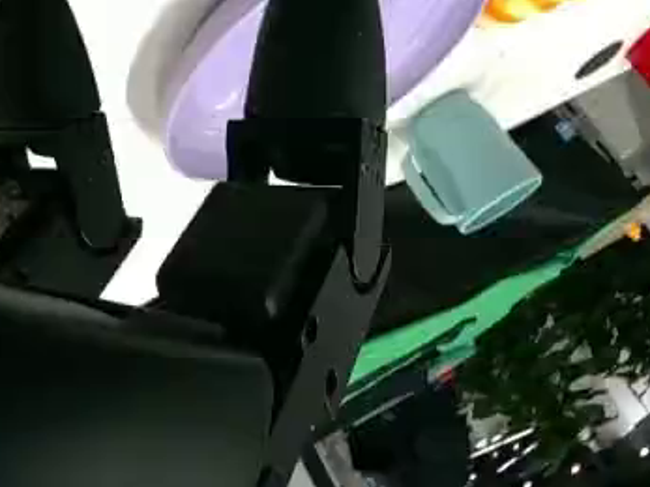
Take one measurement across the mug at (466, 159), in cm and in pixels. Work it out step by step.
Real size ≈ 8.6 cm
Opposite edges: (418, 198), (505, 129)
Size in the image = sqrt((505 - 418)^2 + (198 - 129)^2) = 111 px
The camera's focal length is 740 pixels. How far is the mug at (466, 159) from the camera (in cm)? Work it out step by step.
Distance from the camera = focal length * real size / size in the image = 740 * 8.6 / 111 = 57.3 cm
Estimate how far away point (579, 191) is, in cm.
120.7
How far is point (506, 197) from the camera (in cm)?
58.7
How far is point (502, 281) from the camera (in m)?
1.098
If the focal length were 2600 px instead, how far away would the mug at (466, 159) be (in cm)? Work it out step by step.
Distance from the camera = focal length * real size / size in the image = 2600 * 8.6 / 111 = 201.4 cm
